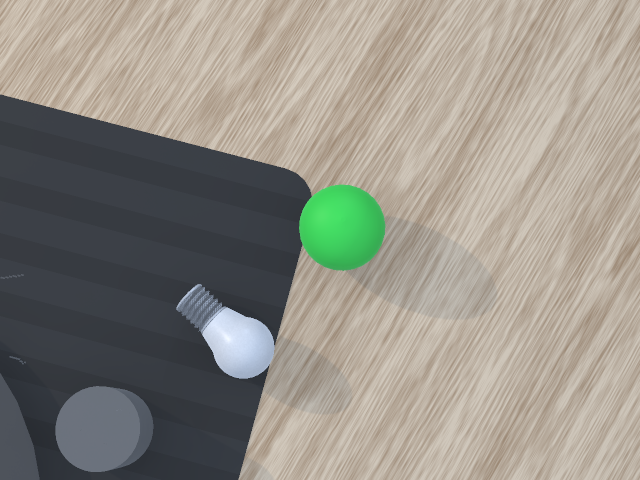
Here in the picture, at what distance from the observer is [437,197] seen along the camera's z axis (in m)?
0.510

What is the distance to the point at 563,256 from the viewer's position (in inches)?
19.90

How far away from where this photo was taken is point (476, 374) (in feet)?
1.627

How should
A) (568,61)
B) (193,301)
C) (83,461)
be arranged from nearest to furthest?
(83,461)
(193,301)
(568,61)

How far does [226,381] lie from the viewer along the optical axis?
49.5 cm

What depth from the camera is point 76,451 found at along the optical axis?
17.83 inches

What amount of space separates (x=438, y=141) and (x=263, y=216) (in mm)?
93

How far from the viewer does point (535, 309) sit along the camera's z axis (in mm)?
501

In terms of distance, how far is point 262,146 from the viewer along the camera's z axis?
51.4 centimetres

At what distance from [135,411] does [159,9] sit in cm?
20.2

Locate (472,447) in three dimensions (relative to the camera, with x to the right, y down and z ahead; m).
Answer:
(0.071, 0.097, 0.490)

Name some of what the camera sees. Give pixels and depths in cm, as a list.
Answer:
- ball [342,227]: 46.7 cm

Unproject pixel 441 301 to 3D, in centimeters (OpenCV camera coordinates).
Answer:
(5.8, 2.9, 50.2)

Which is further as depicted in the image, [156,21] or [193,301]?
[156,21]

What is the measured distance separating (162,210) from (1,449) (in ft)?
0.434

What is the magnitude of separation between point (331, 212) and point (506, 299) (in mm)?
99

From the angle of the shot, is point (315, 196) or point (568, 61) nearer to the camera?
point (315, 196)

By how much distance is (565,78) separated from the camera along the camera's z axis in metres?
0.520
